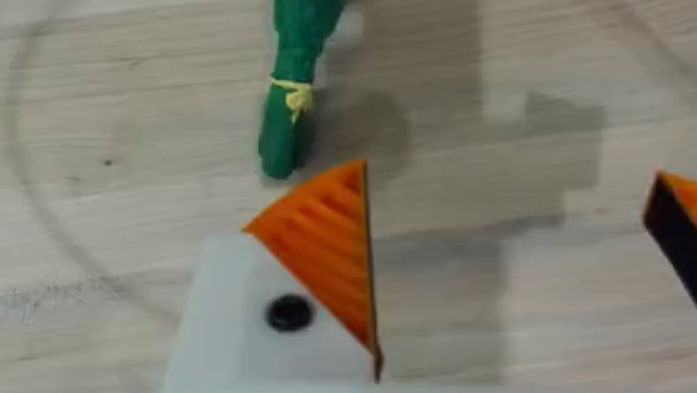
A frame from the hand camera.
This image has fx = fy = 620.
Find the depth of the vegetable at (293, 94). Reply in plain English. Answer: The vegetable at (293, 94) sits about 304 mm away.
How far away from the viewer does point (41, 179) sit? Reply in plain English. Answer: That's 334 mm.
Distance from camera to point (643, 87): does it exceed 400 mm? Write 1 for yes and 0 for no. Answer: 0
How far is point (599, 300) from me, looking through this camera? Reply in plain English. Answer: Depth: 365 mm.
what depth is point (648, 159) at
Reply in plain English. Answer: 342 mm, roughly.
